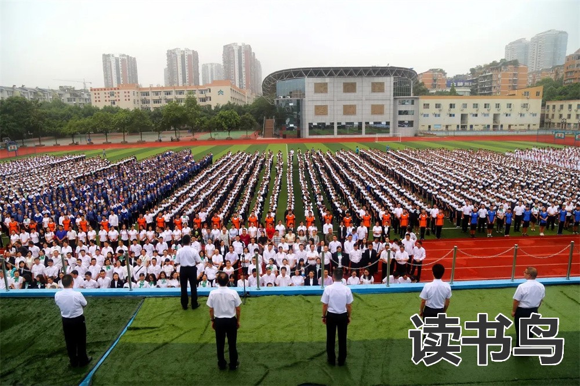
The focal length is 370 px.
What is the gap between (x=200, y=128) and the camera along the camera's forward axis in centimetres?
6316

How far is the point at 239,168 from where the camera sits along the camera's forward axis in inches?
961

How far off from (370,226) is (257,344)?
34.0ft

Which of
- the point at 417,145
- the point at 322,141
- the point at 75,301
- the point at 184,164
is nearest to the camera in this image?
the point at 75,301

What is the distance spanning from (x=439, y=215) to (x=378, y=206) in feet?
8.08

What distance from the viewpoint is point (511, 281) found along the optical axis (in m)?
7.48

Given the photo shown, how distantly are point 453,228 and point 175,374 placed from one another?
1290 cm

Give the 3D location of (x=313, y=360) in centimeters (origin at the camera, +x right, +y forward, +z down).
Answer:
(34, 533, 239)

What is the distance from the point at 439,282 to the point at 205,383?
11.1 ft

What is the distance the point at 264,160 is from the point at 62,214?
1697cm

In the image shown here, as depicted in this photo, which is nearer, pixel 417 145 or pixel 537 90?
pixel 417 145

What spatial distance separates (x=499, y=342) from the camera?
5301 mm

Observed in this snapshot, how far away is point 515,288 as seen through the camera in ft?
24.2

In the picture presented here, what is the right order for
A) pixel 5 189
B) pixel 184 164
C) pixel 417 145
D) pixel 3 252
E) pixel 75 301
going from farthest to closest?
1. pixel 417 145
2. pixel 184 164
3. pixel 5 189
4. pixel 3 252
5. pixel 75 301

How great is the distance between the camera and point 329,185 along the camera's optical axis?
19.7m

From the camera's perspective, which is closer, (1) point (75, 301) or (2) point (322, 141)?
(1) point (75, 301)

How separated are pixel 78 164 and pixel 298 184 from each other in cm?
1699

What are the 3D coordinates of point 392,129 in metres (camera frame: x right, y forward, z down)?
(16.49, 60.16, -10.23)

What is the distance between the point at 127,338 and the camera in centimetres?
593

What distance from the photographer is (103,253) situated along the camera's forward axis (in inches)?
397

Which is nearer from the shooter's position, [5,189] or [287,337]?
[287,337]

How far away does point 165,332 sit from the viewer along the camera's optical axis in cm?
604

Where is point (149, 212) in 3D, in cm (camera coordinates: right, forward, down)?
(-537, 1427, 76)
